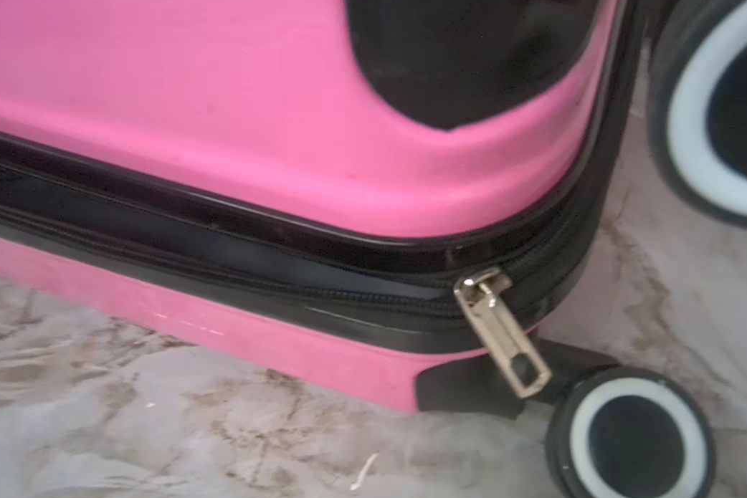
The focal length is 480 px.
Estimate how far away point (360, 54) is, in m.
0.089
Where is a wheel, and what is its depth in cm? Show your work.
Position in the image: (630, 443)
Opposite edges: (555, 411), (709, 488)
Size in the image = sqrt((709 - 555)^2 + (488 - 411)^2) = 172 px
Physical size ≈ 6.0 cm
Distance from the camera = focal length * physical size / size in the image = 480 * 6.0 / 172 = 16.7 cm
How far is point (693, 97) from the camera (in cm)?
8.1
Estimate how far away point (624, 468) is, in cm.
17.5
